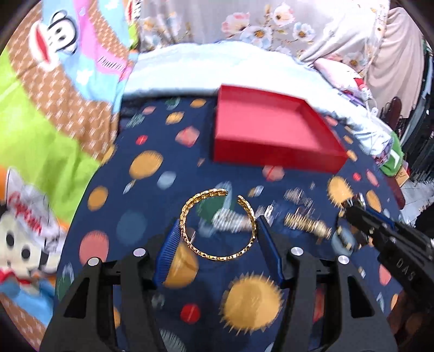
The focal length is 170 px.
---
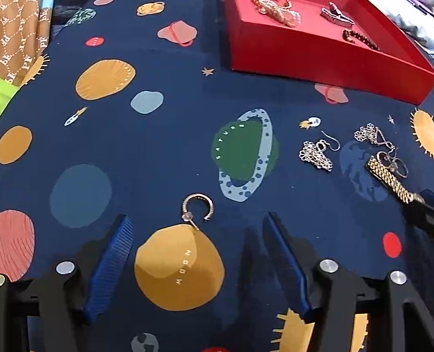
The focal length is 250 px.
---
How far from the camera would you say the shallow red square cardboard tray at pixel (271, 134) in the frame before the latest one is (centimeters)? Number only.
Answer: 32.3
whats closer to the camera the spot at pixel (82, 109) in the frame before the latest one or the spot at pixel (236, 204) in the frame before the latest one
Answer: spot at pixel (236, 204) in the frame before the latest one
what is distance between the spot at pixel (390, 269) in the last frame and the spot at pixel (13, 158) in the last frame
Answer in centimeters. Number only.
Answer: 27.6
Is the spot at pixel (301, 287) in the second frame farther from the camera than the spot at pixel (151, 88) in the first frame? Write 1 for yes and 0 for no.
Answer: 0
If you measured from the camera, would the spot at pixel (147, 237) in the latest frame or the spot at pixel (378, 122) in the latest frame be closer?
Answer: spot at pixel (147, 237) in the latest frame
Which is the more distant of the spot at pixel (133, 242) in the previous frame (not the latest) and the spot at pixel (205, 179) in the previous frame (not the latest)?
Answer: spot at pixel (205, 179) in the previous frame (not the latest)
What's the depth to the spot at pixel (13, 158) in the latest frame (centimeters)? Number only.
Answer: 13.8
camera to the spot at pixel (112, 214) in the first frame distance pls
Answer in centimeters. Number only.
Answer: 18.4
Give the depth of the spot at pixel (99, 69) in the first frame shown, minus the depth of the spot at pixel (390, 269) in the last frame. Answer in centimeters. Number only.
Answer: 20.0
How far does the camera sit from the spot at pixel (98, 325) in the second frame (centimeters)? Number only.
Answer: 10.3
